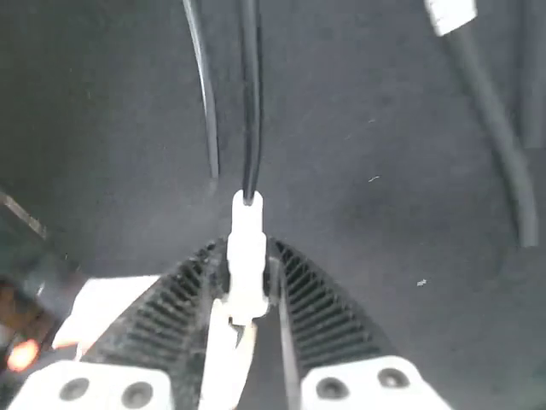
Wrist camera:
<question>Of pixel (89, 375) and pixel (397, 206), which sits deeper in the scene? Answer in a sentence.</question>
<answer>Of pixel (89, 375) and pixel (397, 206), the more remote from the camera is pixel (397, 206).</answer>
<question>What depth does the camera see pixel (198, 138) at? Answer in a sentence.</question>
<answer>From the viewpoint of this photo, pixel (198, 138) is 19.5 cm away.</answer>
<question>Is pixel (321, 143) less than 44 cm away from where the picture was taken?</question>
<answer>Yep.</answer>
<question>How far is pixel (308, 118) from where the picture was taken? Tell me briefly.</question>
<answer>Measured from the camera, pixel (308, 118) is 18.9 cm away.</answer>
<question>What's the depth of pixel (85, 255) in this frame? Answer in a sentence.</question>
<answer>Seen from the camera, pixel (85, 255) lies at a depth of 22.8 cm.</answer>
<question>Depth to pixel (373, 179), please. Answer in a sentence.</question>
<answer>The distance between the camera and pixel (373, 179) comes out to 20.3 cm.</answer>
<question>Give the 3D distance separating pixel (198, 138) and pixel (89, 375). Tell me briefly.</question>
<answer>The distance from pixel (198, 138) to pixel (89, 375) is 13.7 cm.</answer>
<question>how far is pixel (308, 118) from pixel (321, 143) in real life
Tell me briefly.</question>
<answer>distance from pixel (321, 143) to pixel (308, 118) is roughly 1.5 cm</answer>
